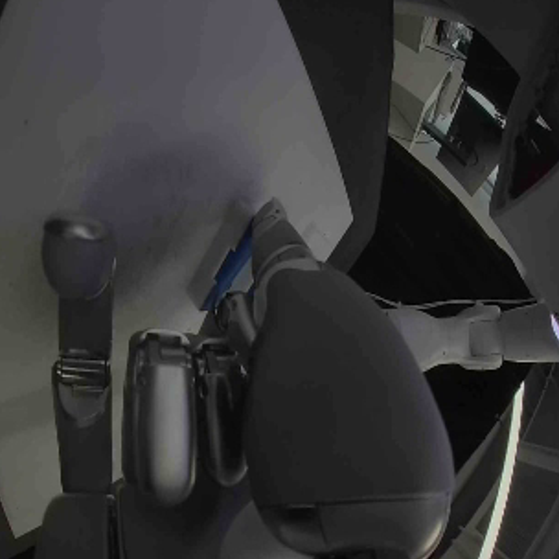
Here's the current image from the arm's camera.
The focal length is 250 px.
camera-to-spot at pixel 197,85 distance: 3.0 inches
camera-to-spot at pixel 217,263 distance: 5.9 inches
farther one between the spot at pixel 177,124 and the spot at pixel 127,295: the spot at pixel 127,295
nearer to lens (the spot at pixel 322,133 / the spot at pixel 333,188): the spot at pixel 322,133
